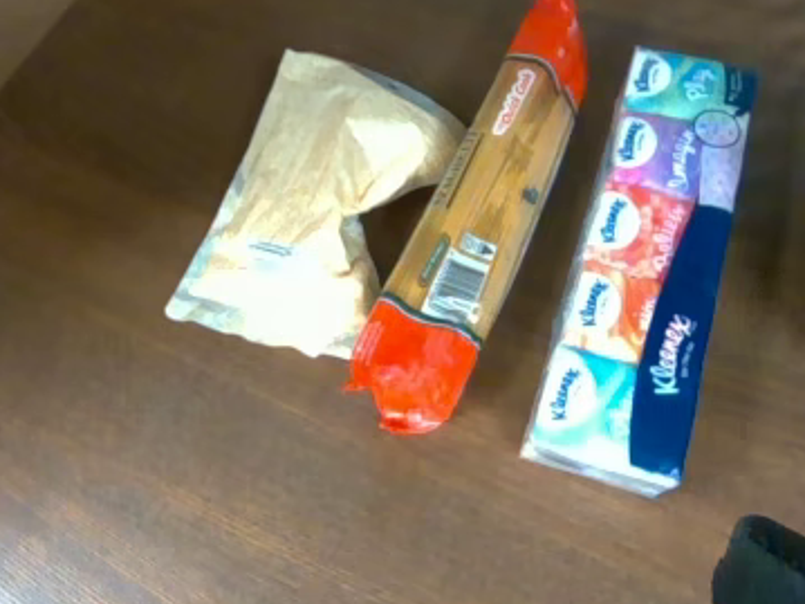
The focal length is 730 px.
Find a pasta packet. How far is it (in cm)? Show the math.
Pixel: (478, 239)
Edge pixels: (439, 186), (532, 232)
Size in pixels = √((532 − 439)² + (232 − 186)²) = 104 px
True size ≈ 6.5 cm
Distance = focal length × true size / size in pixels = 730 × 6.5 / 104 = 45.6 cm
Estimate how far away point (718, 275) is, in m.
0.385
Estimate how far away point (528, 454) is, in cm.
39.5
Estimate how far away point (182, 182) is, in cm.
52.9
